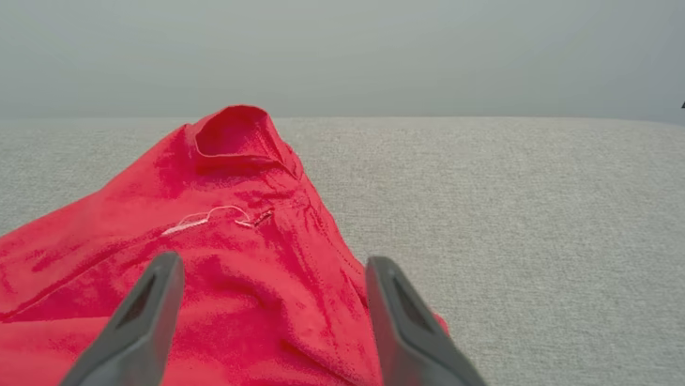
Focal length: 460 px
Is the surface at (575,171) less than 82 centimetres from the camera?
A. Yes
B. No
A
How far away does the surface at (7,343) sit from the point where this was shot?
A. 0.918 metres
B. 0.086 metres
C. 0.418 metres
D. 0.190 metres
D
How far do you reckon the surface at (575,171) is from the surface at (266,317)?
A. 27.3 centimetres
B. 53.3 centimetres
A
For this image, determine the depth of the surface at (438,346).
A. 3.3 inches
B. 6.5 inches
A
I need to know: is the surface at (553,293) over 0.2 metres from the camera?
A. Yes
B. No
A
